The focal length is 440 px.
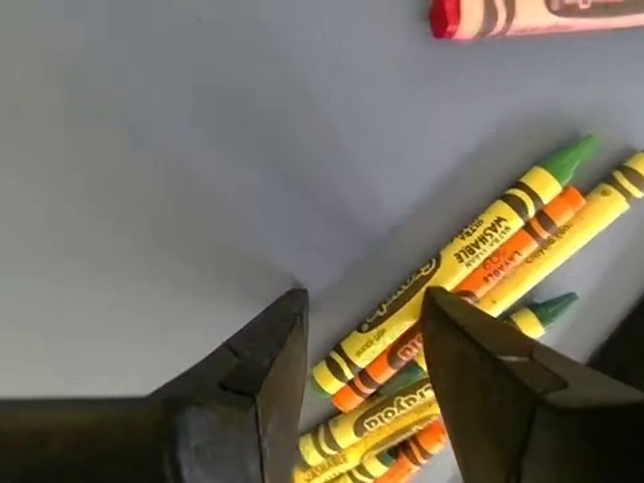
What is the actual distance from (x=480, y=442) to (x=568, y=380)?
0.02 meters

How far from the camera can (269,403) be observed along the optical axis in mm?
65

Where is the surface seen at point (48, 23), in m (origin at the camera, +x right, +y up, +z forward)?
(-0.044, 0.035, 0.069)

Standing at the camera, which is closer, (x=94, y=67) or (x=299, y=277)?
(x=94, y=67)

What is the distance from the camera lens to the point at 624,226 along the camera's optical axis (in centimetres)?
11.1

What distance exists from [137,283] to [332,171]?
4.7 centimetres

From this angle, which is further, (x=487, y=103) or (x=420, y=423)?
(x=420, y=423)

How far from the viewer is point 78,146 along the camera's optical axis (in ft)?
0.26

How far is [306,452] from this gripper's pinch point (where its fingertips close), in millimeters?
44

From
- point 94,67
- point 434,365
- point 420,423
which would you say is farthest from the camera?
point 420,423

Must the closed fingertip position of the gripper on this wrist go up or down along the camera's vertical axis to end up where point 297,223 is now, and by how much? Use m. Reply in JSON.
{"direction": "up", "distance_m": 0.022}

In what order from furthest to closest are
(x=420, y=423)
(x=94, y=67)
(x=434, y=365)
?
(x=420, y=423), (x=434, y=365), (x=94, y=67)

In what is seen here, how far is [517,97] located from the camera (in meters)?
0.09

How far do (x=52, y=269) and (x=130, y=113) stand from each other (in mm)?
35

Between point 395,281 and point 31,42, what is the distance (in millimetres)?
85

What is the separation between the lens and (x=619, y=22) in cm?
8.3

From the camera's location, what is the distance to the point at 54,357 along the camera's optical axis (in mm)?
93

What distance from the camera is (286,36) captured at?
0.08m

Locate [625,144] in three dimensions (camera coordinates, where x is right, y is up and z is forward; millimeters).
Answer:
(70, 22, 100)

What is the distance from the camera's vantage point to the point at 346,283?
103 mm

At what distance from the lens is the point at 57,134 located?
7.7cm

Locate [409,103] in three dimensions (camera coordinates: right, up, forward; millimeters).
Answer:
(17, 27, 87)

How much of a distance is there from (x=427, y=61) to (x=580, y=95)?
0.119 ft

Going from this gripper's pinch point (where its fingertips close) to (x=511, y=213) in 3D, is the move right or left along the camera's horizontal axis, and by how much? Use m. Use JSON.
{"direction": "right", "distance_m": 0.034}

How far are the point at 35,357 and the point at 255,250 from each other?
0.05 meters

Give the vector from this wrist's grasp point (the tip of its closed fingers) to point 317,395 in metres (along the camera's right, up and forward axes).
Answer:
(-0.011, -0.023, 0.008)

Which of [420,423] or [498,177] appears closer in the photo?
[498,177]
